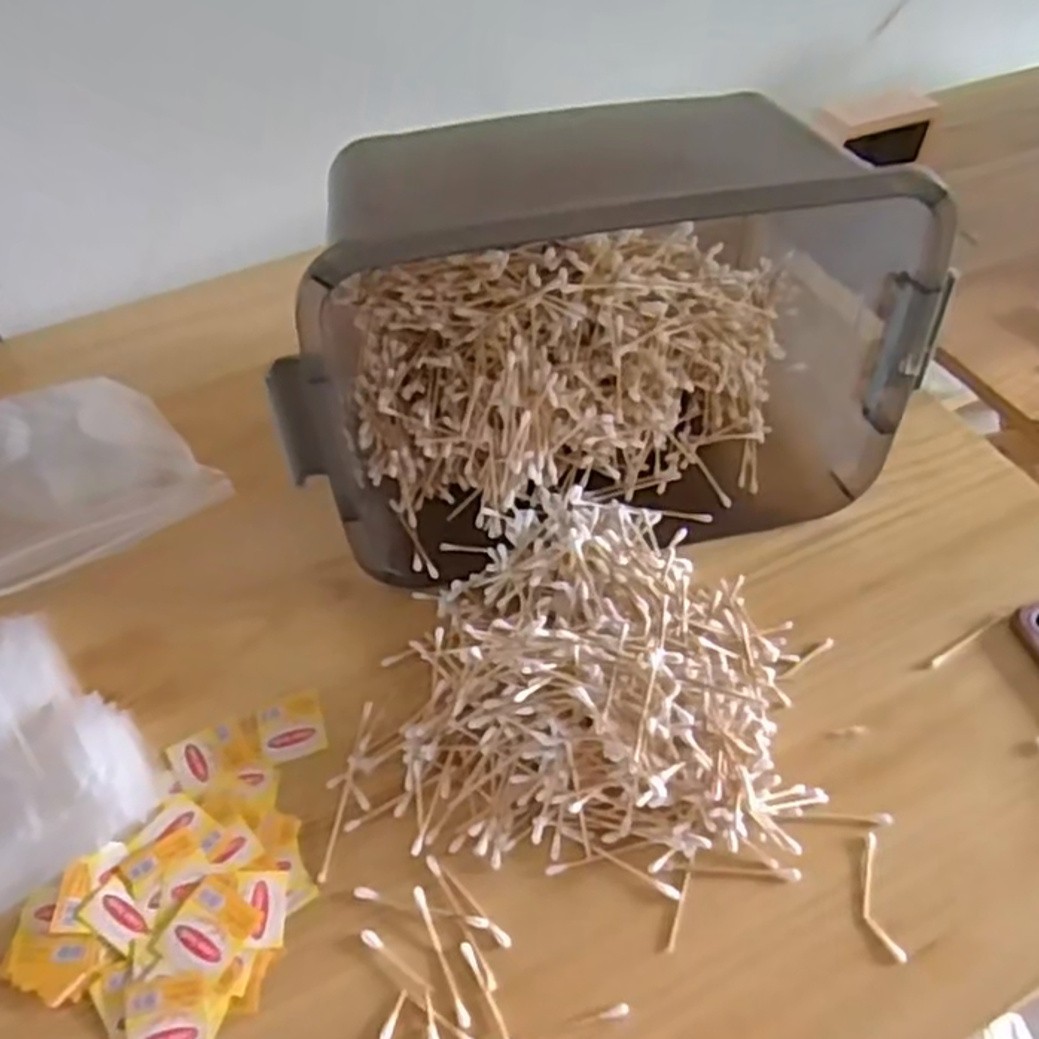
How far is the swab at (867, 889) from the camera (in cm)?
48.9
